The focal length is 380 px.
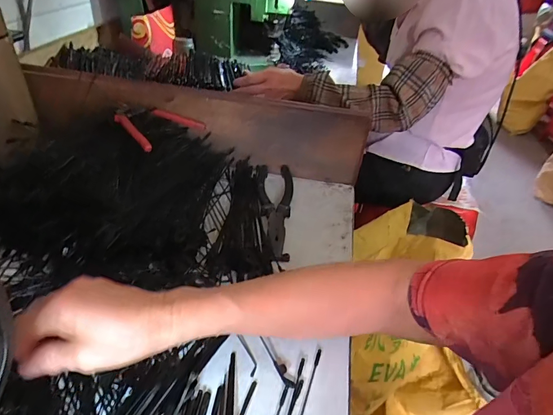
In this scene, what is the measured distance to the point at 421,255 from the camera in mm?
583

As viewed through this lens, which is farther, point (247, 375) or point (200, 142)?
point (200, 142)

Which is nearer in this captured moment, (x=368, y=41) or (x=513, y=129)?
(x=368, y=41)

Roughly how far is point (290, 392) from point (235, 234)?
0.640 feet

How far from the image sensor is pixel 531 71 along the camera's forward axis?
6.654 ft

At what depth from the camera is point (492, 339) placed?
0.852 feet

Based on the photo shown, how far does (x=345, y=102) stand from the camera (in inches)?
29.18

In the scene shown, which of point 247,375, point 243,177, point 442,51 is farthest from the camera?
point 442,51

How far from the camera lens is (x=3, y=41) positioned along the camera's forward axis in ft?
1.42

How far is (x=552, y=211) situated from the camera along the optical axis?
71.70 inches

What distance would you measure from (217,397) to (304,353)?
8.8cm

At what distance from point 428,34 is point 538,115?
2089 mm

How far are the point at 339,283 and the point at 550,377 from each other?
6.07 inches

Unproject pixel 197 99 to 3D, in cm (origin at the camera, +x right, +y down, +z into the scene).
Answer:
(-11.5, -15.7, 55.1)

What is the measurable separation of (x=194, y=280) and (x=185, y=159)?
0.670 ft

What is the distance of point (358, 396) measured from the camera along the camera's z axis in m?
0.69

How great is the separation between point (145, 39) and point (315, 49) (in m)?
0.52

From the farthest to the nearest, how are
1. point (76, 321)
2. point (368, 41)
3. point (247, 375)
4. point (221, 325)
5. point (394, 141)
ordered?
point (368, 41) > point (394, 141) > point (247, 375) > point (221, 325) > point (76, 321)

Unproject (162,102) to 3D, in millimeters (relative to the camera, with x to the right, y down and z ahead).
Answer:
(-172, -158, 569)

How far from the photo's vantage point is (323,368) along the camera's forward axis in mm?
345

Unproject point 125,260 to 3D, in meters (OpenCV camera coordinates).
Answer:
(-0.161, 0.056, 0.405)

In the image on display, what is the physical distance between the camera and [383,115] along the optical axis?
0.73 m
